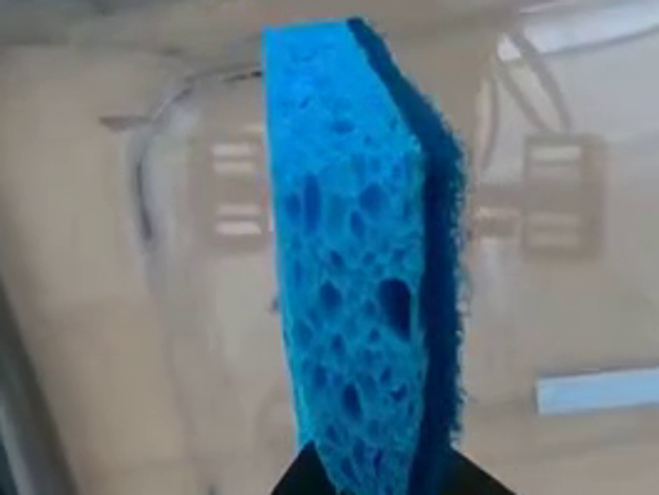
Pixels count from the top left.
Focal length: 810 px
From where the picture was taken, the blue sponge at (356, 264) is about 3.0 in away.
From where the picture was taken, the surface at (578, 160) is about 7.2 in away.
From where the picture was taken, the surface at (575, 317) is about 7.6 in away.
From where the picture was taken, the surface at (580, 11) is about 7.0 in away.
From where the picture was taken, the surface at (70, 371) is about 8.0 in away.
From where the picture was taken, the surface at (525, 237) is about 7.4 in away.
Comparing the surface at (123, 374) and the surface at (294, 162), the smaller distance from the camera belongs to the surface at (294, 162).
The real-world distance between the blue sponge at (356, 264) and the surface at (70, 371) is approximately 5.9 in.
